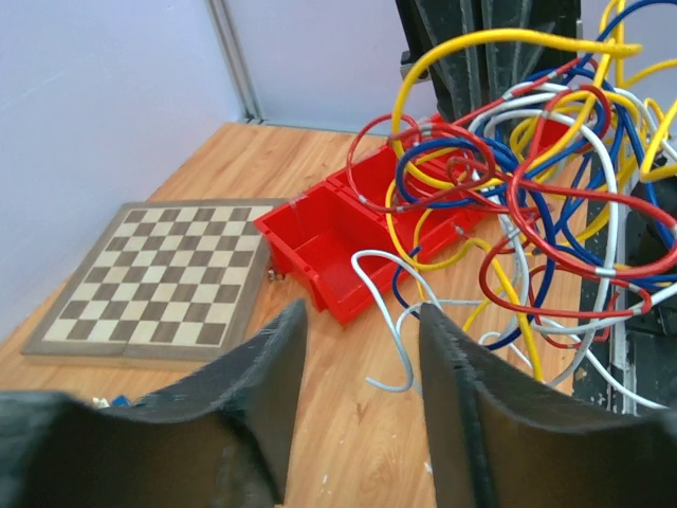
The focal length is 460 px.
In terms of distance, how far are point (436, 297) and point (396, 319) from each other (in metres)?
0.059

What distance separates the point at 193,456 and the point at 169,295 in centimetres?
59.4

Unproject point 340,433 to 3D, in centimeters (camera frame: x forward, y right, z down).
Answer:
(46.9, 0.2, 18.4)

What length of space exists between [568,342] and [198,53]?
79.2 cm

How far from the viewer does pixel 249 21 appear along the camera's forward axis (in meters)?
0.877

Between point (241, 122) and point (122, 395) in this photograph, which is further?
point (241, 122)

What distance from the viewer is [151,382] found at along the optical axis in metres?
0.551

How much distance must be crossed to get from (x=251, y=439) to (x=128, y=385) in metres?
0.542

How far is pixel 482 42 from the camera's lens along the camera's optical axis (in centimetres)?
15.1

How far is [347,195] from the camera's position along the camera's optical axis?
0.611 metres

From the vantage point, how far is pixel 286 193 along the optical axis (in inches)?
30.25

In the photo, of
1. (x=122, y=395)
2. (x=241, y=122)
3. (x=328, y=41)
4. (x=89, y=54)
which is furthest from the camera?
(x=241, y=122)

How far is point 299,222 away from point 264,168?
0.759 ft

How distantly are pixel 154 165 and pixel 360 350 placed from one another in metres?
0.525

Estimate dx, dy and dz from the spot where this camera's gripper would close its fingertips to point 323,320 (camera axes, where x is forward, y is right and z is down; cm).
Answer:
(42.4, -2.6, 6.4)

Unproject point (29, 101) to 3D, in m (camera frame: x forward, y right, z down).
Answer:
(0.615, -0.401, -0.198)

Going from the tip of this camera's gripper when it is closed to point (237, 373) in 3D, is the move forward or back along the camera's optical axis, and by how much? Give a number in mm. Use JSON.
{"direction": "back", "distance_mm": 60}

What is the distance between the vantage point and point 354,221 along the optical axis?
24.07 inches

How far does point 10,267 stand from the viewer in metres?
0.629

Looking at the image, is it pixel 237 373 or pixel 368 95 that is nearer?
pixel 237 373

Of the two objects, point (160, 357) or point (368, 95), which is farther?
point (368, 95)

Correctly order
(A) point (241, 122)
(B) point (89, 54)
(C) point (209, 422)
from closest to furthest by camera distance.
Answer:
(C) point (209, 422) < (B) point (89, 54) < (A) point (241, 122)

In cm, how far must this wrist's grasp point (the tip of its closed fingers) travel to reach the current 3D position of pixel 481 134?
7.4

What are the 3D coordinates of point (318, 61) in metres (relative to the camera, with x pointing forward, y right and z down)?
(0.880, -0.036, -0.367)

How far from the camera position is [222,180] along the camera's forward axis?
0.824m

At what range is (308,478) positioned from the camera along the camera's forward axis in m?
0.443

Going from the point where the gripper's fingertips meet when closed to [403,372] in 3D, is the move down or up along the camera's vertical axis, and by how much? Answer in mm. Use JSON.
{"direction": "down", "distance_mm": 113}
